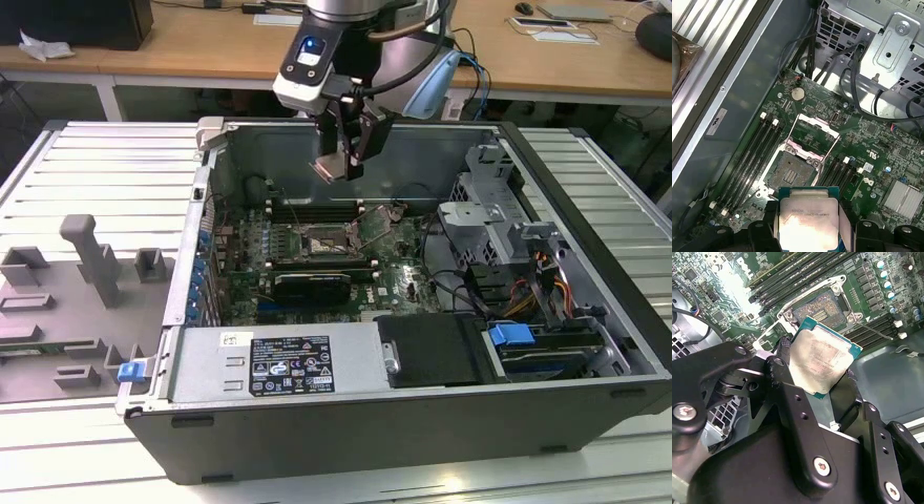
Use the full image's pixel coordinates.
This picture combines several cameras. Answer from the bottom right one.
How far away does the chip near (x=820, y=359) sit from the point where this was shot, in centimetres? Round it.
14cm.
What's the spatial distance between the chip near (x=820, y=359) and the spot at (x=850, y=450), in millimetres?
68mm.
